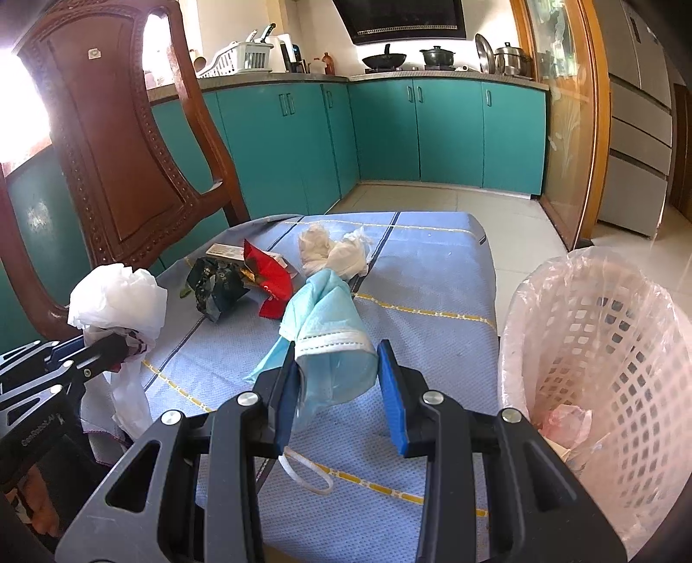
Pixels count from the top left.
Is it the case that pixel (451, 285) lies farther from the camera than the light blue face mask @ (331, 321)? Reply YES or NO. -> YES
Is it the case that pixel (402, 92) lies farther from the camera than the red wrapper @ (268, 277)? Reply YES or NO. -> YES
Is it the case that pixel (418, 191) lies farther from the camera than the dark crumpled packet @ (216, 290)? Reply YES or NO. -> YES
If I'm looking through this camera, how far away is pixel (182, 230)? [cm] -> 33.3 centimeters
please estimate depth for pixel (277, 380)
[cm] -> 8.7 centimeters
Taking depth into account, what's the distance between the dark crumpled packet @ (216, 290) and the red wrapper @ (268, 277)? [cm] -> 6.3 centimeters
